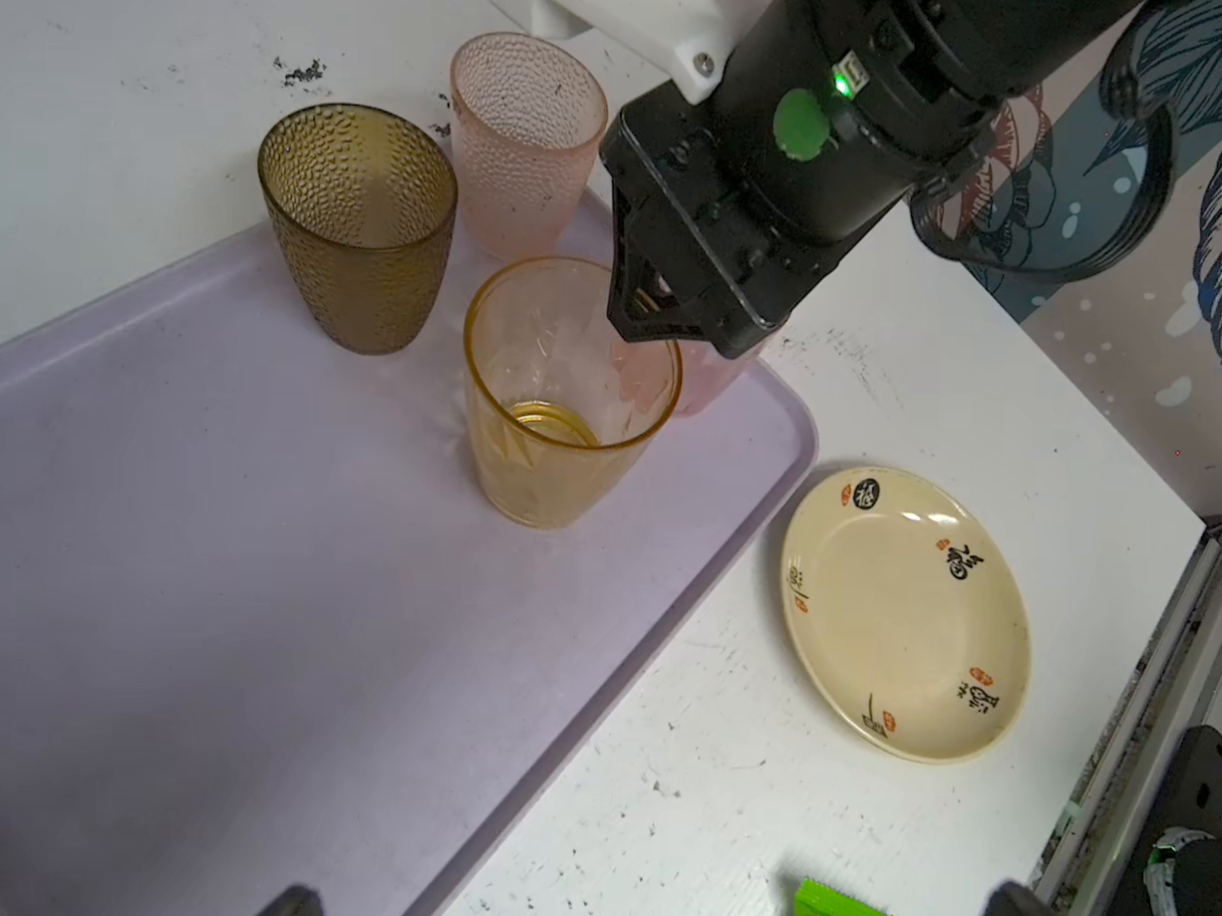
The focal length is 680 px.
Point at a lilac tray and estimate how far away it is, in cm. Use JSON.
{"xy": [146, 586], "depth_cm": 26.2}
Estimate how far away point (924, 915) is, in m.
0.31
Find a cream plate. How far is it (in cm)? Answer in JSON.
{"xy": [903, 603], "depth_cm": 37.1}
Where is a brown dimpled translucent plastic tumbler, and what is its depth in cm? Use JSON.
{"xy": [358, 179], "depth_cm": 30.6}
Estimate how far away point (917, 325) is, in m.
0.47
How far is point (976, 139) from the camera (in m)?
0.16
